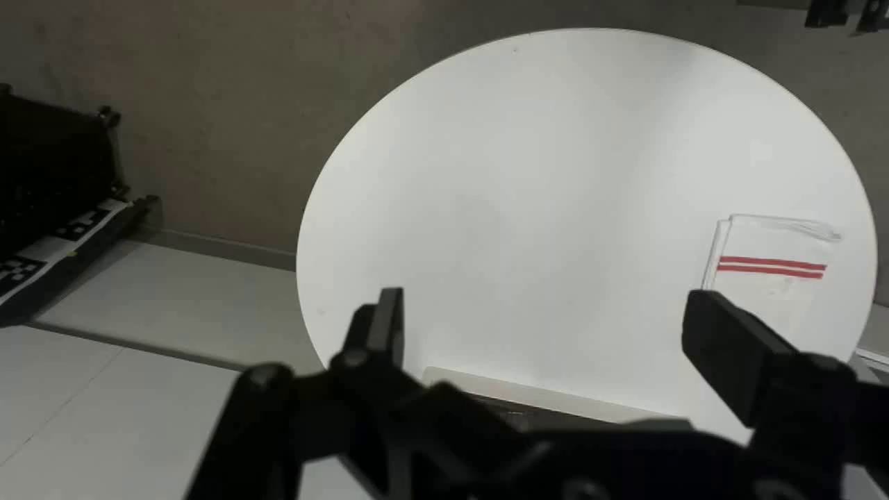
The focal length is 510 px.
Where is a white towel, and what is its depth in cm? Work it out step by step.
Position in the image: (773, 251)
Endpoints: (715, 236), (818, 286)
Size in pixels = √((818 - 715)² + (286 - 236)²) = 114 px
True size ≈ 16.8 cm
Depth = focal length × true size / size in pixels = 510 × 16.8 / 114 = 75.2 cm
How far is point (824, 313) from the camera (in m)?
0.77
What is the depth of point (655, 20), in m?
1.59
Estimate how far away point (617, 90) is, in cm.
69.0
